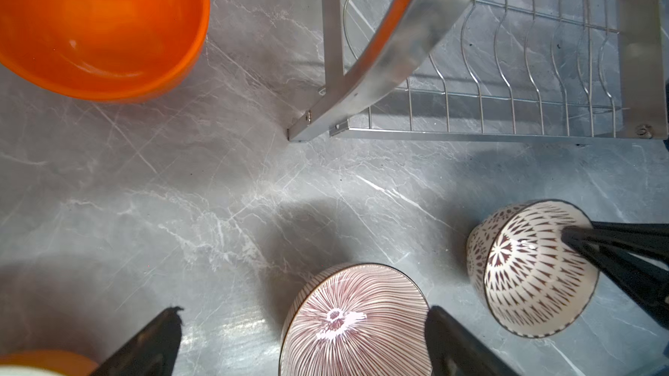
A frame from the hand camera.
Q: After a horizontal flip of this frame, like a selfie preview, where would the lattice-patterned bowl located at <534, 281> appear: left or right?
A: left
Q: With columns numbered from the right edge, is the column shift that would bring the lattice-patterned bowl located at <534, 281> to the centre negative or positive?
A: positive
